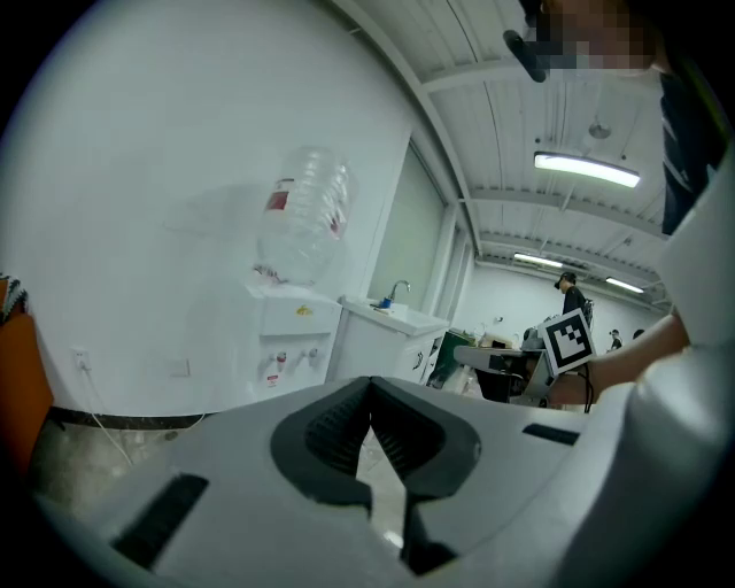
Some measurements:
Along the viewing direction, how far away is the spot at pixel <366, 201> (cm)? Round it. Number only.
108
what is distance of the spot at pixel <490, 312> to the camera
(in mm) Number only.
4429
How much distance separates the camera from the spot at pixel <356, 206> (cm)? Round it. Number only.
102
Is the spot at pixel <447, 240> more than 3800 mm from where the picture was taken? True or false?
False.
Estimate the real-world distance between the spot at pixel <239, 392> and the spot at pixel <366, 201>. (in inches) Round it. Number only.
47
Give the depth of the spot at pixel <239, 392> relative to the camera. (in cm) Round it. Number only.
42
